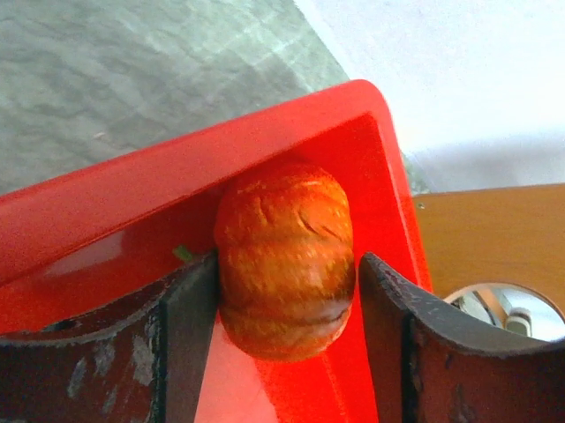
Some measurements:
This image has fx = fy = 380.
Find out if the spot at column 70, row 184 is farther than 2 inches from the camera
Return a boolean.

True

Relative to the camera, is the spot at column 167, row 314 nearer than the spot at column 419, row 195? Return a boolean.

True

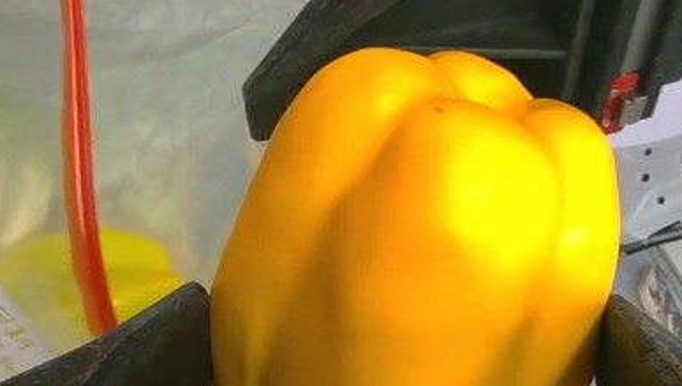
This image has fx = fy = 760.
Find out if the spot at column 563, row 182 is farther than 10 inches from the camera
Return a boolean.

False

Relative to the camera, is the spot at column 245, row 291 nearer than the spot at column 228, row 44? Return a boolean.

True

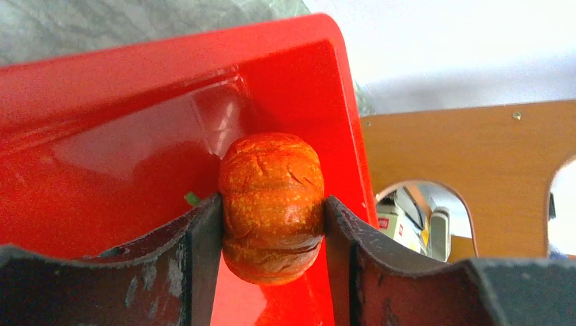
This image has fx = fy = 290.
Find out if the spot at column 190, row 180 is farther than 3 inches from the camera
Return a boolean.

True

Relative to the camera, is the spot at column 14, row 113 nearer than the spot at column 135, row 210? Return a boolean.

True

